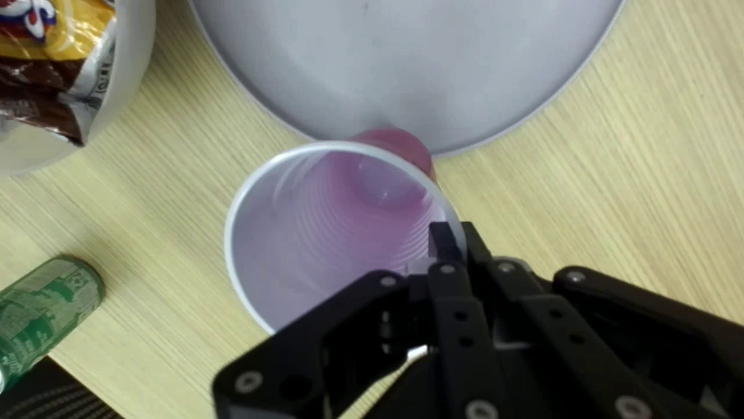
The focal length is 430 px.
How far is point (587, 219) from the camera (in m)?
0.304
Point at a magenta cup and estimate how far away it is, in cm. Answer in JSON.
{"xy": [337, 205], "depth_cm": 23.1}
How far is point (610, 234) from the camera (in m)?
0.307
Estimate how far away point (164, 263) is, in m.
0.358
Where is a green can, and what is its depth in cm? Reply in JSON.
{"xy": [50, 300], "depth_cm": 31.7}
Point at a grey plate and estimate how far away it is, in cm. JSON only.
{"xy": [443, 68], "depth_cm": 27.3}
